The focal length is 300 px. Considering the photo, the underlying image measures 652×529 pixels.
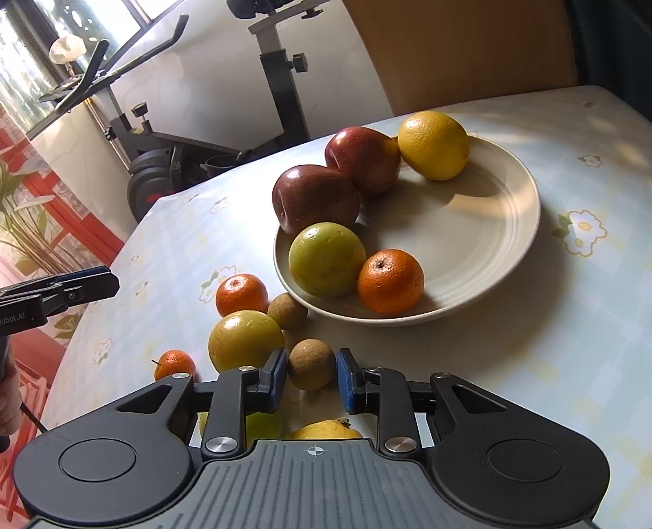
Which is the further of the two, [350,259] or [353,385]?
[350,259]

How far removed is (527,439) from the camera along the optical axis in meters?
0.050

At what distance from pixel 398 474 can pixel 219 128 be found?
1252 mm

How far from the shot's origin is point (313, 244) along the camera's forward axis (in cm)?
17.7

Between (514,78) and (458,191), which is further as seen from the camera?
(514,78)

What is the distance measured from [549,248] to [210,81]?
115.5 cm

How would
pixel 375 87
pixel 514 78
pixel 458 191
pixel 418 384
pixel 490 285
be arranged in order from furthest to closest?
pixel 375 87
pixel 514 78
pixel 458 191
pixel 490 285
pixel 418 384

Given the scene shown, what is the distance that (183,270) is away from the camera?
338 mm

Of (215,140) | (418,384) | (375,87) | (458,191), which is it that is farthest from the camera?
(215,140)

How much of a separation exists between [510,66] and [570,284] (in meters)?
0.351

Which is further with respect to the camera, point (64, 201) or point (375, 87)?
point (375, 87)

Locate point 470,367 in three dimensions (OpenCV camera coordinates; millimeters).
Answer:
(82, 43, 138)

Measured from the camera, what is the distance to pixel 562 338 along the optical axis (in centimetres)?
11.8

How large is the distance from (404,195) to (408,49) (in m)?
0.251

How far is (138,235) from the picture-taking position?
0.533 metres

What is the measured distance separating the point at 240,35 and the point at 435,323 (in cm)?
107.0

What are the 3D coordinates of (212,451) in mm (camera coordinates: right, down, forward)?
(-21, 36, 56)

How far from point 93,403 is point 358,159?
37.9 cm

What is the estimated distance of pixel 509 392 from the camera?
0.120m

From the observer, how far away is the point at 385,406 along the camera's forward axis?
7.3 centimetres

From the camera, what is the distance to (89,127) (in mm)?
960

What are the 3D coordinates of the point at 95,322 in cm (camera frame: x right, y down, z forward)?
(-33.9, 5.9, 39.1)

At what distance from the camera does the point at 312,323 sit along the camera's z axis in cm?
20.4
